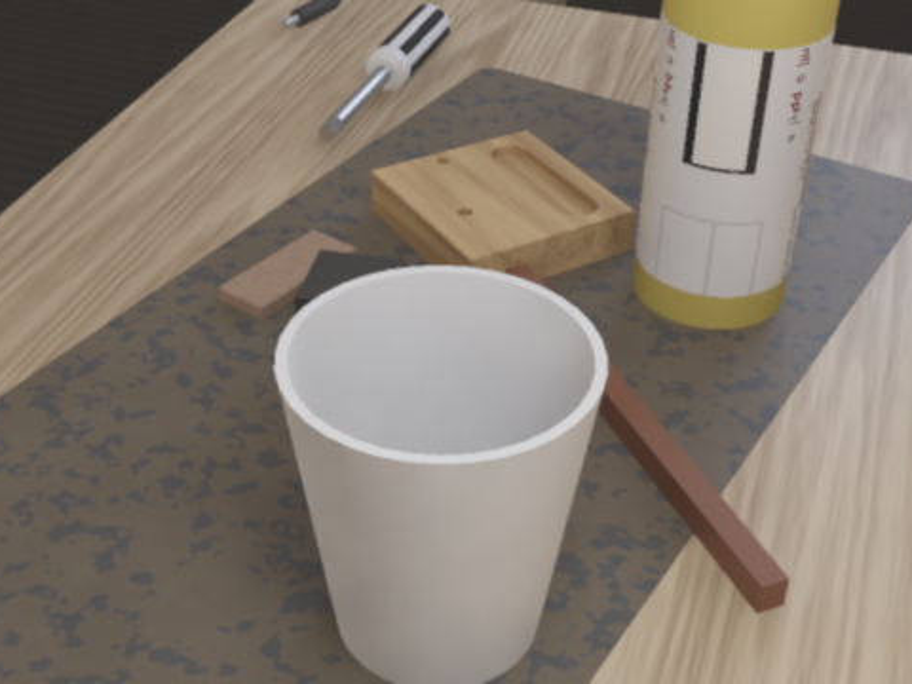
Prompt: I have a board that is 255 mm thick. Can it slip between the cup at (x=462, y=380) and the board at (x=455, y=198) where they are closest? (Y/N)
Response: N

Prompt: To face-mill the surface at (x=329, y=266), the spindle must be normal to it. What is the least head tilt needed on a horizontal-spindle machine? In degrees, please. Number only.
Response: 90

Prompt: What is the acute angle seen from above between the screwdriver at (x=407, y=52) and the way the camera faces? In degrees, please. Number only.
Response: 19

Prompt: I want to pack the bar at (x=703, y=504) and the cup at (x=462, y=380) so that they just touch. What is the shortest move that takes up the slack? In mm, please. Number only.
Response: 56

